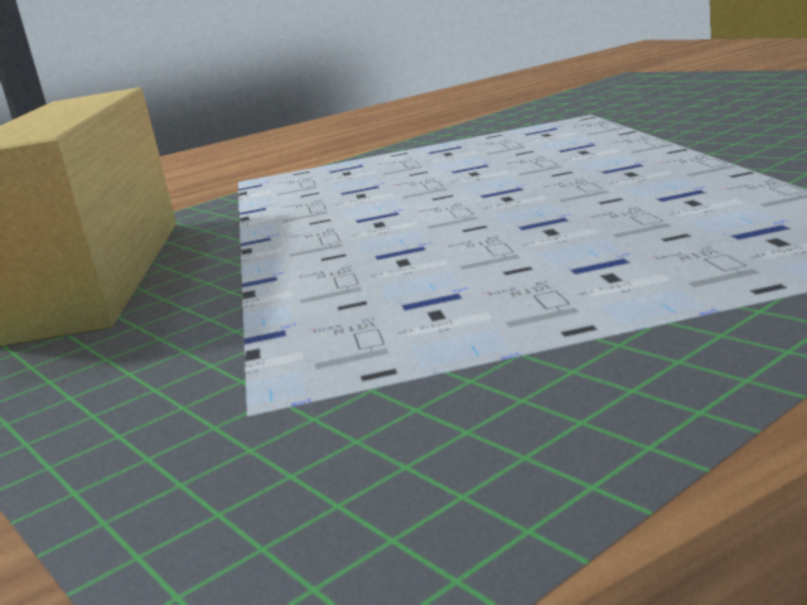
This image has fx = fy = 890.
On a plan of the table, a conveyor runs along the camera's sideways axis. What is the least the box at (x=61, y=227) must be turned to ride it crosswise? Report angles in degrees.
1

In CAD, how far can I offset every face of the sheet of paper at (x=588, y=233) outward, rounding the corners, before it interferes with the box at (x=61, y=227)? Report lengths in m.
0.03

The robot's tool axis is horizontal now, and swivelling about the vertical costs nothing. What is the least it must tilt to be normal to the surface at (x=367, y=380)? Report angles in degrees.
90

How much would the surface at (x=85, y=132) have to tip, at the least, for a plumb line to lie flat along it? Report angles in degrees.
0

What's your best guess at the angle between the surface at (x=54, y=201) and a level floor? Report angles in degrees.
90

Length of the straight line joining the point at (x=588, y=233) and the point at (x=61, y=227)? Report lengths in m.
0.18

